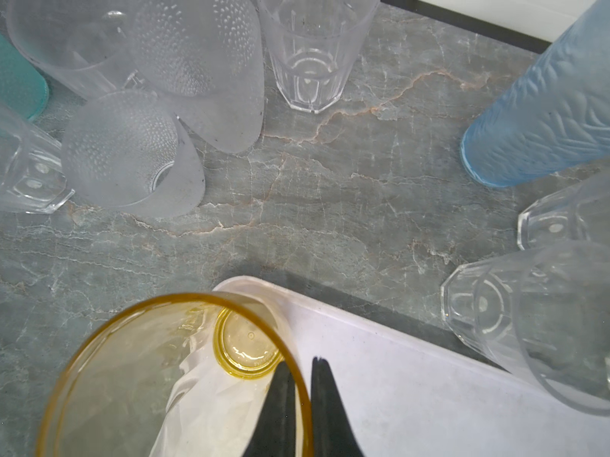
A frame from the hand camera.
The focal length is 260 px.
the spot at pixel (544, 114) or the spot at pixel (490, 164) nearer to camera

The spot at pixel (544, 114)

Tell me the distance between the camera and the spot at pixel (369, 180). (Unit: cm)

Approximately 24 centimetres

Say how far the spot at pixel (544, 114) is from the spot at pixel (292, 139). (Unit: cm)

Approximately 18 centimetres

